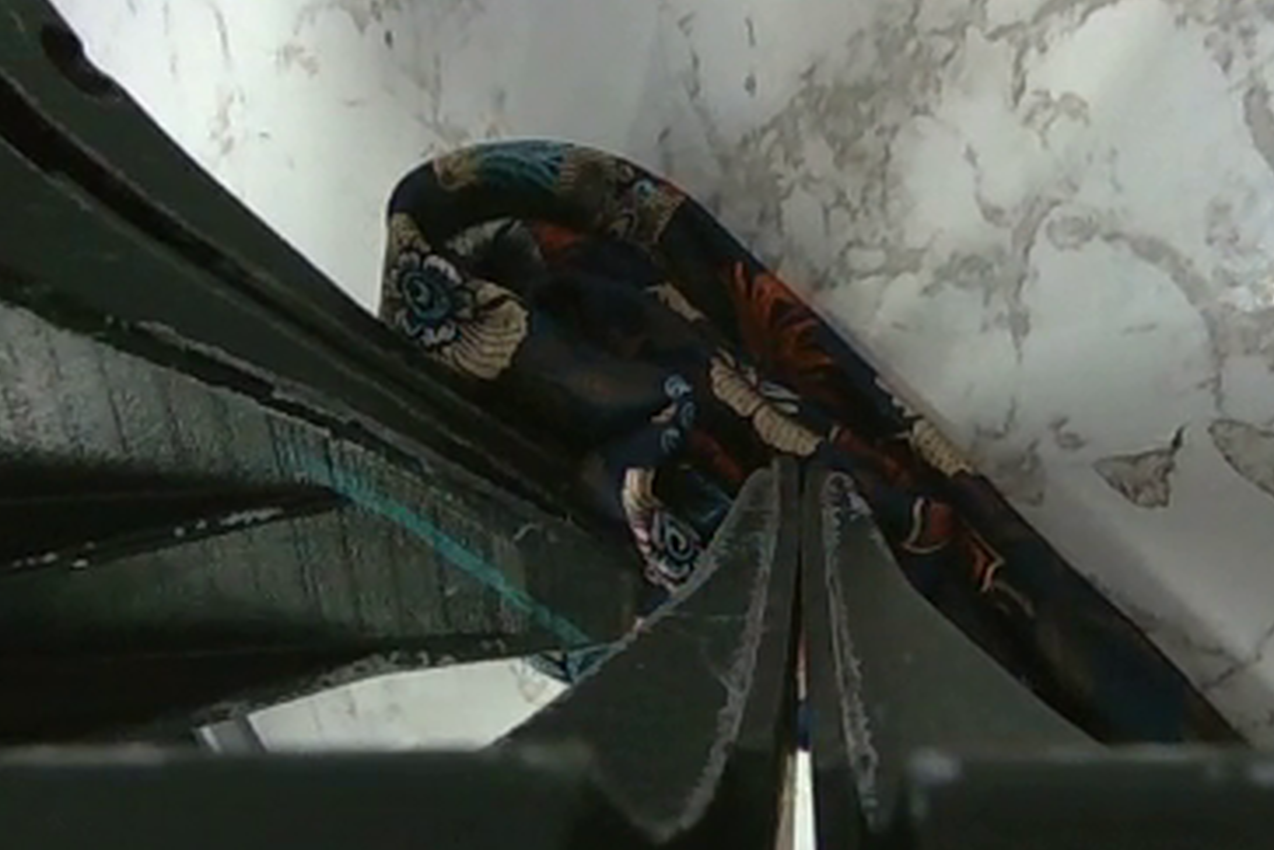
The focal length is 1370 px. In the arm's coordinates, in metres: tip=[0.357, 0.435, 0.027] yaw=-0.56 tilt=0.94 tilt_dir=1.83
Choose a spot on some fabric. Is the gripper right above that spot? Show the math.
Fabric: at (589, 302)
Going straight down, the gripper lands at: (891, 468)
Offset right in the image ~ -0.025 m
Offset up in the image ~ 0.020 m
Image right, in the arm's axes = (cos(yaw), sin(yaw)) = (cos(-0.56), sin(-0.56)) = (0.847, -0.531)
Image up, in the arm's axes = (-sin(yaw), cos(yaw)) = (0.531, 0.847)
Move = offset right * image right + offset up * image up = -0.025 * (0.847, -0.531) + 0.020 * (0.531, 0.847) = (-0.011, 0.030) m
Target = tip + move = (0.357, 0.435) + (-0.011, 0.030) = (0.346, 0.465) m
Length of the move = sqrt((-0.011)**2 + 0.030**2) = 0.032 m
Lined up (within 0.02 m)? 0.032 >= 0.02, so no
